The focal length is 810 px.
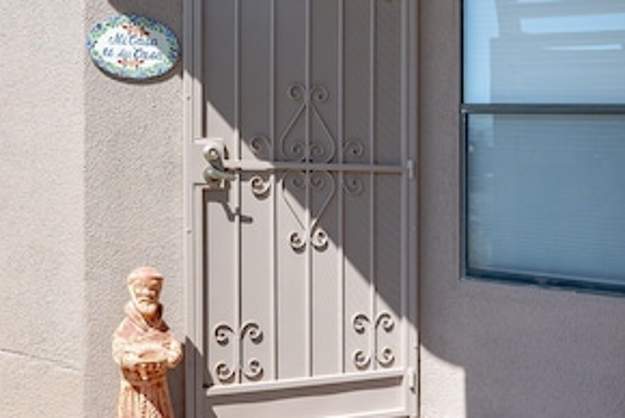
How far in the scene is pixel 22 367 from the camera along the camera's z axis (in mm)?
3571

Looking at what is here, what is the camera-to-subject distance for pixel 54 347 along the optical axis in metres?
3.47

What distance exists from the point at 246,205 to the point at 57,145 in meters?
0.82

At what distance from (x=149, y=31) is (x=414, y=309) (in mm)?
1767

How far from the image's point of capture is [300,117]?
3.67 meters

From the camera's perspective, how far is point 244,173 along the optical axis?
11.7ft

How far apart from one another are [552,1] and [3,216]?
8.56 ft

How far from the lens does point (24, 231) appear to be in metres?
3.54

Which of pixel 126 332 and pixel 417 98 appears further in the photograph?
pixel 417 98

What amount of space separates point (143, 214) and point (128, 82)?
544 millimetres

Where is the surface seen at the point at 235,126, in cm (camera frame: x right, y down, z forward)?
(-33, -36, 355)

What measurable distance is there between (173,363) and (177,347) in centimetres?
6

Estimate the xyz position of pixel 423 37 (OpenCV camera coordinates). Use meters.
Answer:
(0.54, -0.83, 3.87)

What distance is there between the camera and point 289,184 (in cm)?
366

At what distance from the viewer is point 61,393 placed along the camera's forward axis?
3450 millimetres

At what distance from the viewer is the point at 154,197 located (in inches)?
135

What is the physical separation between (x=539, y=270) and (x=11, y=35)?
2543 millimetres

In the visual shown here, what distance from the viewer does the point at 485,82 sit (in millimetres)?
3752

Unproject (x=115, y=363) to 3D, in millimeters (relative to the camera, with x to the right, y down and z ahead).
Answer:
(-803, 630, 3417)
